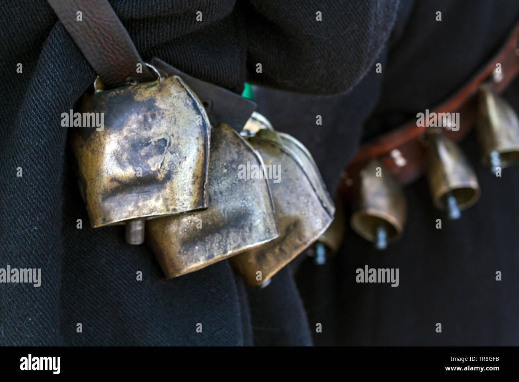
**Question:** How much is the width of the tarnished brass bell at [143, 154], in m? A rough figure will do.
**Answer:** approximately 0.08m

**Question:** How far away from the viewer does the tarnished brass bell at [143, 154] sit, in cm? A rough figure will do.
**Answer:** approximately 53cm

